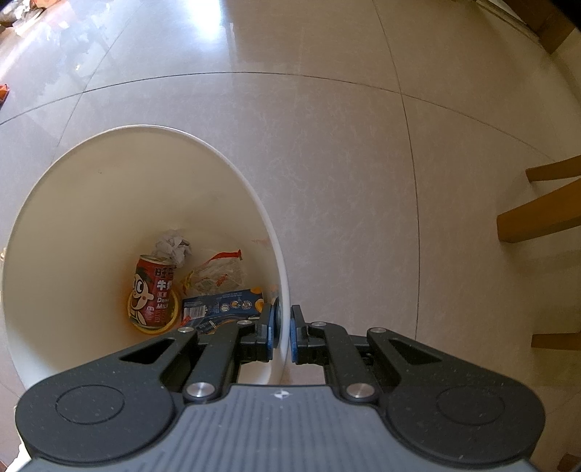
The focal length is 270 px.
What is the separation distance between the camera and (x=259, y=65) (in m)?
0.364

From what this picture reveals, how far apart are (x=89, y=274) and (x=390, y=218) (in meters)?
0.397

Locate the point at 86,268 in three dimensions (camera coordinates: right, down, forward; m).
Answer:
(-0.189, 0.015, 0.180)

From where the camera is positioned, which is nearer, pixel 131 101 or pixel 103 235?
pixel 103 235

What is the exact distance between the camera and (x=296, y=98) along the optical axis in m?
0.378

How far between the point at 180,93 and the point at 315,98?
0.237m

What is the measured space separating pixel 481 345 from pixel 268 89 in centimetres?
60.6

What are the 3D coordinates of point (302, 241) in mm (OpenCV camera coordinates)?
(10, -15, 368)

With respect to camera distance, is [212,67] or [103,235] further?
[212,67]

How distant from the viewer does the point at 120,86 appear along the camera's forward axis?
1.164 ft

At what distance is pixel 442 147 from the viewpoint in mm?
404

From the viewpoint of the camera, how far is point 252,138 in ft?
1.200

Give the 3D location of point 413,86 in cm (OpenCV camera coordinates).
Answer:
(23.3, -32.7, 39.7)

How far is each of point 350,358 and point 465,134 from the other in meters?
0.553

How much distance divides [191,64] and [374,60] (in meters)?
0.349

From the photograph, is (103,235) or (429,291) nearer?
(103,235)

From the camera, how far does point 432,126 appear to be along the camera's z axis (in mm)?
406

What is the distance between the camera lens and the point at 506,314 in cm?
39.8

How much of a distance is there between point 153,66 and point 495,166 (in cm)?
73.5

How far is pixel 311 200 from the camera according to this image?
1.219 ft

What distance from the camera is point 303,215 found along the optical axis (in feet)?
1.213
